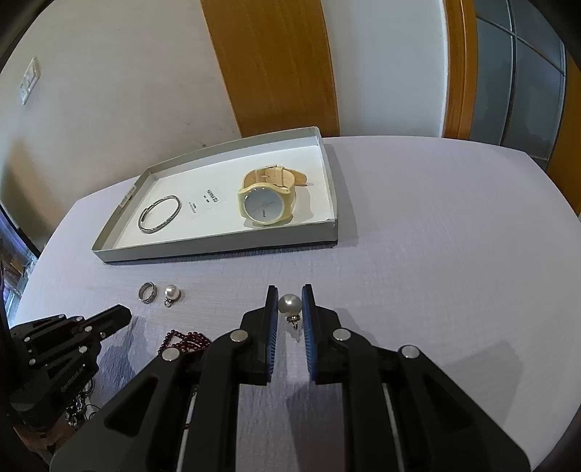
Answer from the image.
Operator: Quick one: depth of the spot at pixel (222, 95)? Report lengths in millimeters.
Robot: 301
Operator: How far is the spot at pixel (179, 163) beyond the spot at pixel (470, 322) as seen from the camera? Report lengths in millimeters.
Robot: 212
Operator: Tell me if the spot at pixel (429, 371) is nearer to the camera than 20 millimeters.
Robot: No.
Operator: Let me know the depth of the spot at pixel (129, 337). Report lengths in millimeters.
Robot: 150
